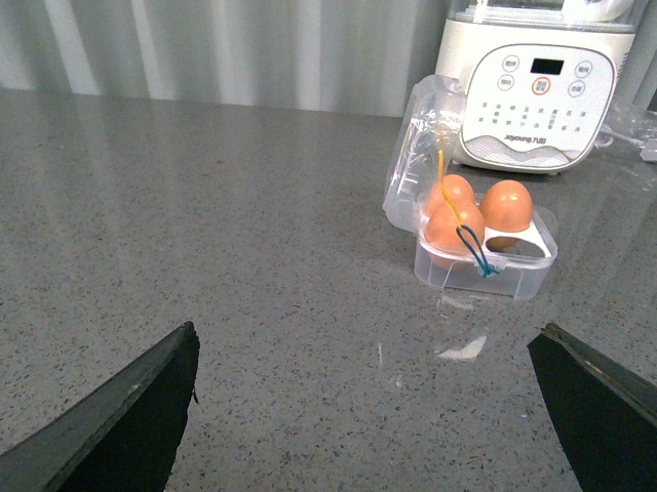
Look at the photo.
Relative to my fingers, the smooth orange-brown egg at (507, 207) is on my right.
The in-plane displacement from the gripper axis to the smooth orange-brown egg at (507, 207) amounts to 5.3 inches right and 2.4 inches down.
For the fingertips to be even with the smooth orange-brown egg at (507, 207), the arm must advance 8.7 inches.
